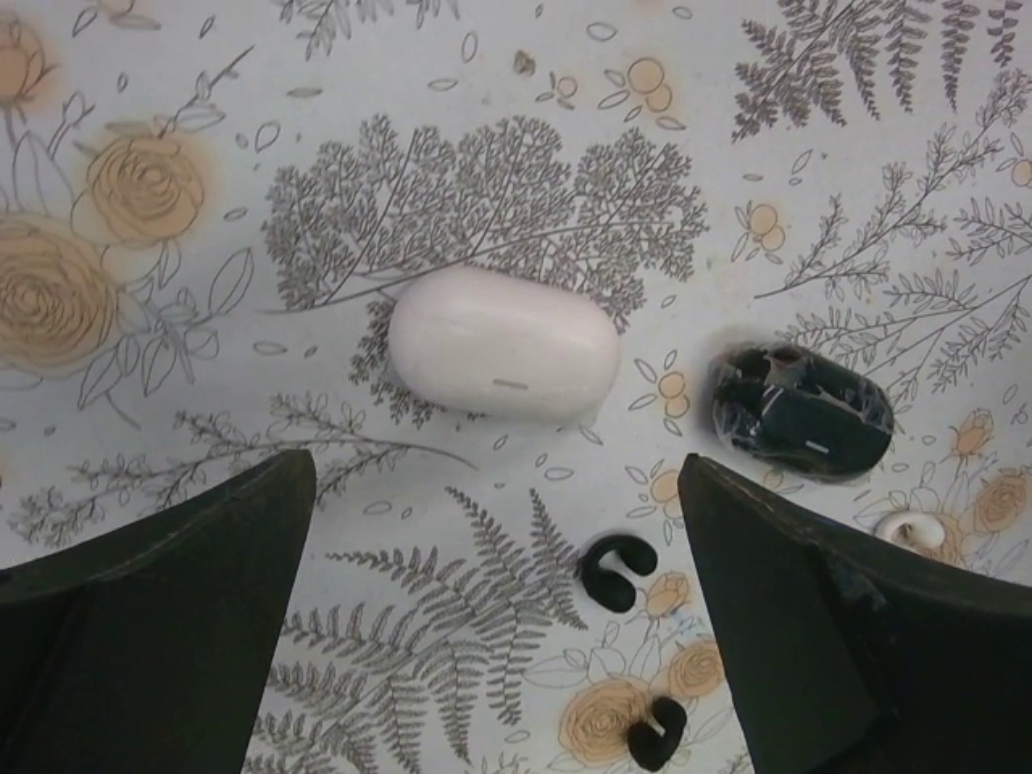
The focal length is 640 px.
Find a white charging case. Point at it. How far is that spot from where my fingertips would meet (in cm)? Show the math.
Where the fingertips would meet: at (497, 469), depth ≈ 14.9 cm
White charging case: at (486, 342), depth ≈ 16.9 cm
Forward = object depth - fingertip depth = 16.9 - 14.9 = 2.0 cm
Right of the fingertips ≈ -0.3 cm
Down from the fingertips ≈ -3.1 cm
Distance = sqrt(forward^2 + right^2 + down^2) = sqrt(2.0^2 + (-0.3)^2 + (-3.1)^2) = 3.7 cm
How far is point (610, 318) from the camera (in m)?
0.184
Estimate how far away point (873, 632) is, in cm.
7.5
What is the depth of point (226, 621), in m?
0.105
